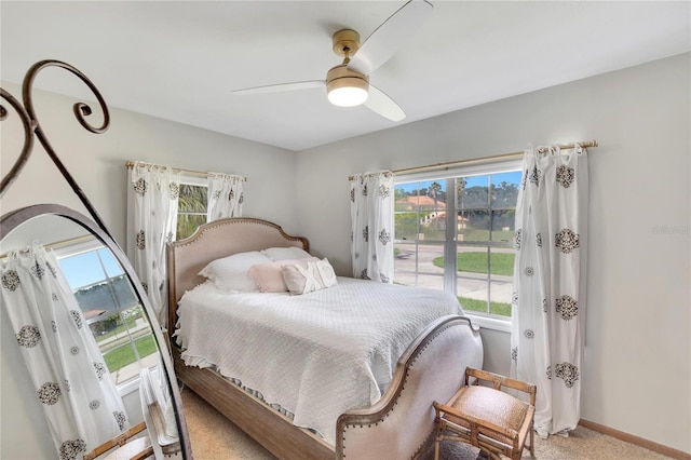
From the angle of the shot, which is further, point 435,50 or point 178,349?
point 178,349

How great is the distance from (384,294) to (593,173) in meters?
1.69

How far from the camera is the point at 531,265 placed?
2.13 m

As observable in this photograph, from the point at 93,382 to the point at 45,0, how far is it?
164 cm

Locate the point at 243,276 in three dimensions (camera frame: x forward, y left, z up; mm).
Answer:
(2545, 892, -411)

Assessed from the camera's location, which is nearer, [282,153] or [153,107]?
[153,107]

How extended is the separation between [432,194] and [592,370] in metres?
1.78

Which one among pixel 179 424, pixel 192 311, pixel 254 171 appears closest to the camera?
pixel 179 424

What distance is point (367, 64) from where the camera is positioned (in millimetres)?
1368

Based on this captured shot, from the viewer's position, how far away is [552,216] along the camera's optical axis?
6.72 ft

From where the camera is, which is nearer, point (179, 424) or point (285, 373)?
point (179, 424)

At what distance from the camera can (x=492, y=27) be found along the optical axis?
1.48 m

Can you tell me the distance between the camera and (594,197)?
1999 mm

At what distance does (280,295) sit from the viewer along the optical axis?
2.35 metres

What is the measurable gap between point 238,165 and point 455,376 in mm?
2889

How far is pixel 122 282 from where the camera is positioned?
2.72 ft

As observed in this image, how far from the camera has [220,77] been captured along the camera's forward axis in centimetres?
195

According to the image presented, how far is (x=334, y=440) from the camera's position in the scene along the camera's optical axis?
137 centimetres

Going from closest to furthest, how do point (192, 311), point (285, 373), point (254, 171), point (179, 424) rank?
point (179, 424) → point (285, 373) → point (192, 311) → point (254, 171)

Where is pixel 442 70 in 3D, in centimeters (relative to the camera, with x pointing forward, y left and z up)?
(190, -63, 104)

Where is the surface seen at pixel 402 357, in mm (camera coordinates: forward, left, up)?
(1464, -285, -643)

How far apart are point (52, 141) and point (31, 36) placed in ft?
2.86

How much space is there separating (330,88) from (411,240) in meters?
1.90
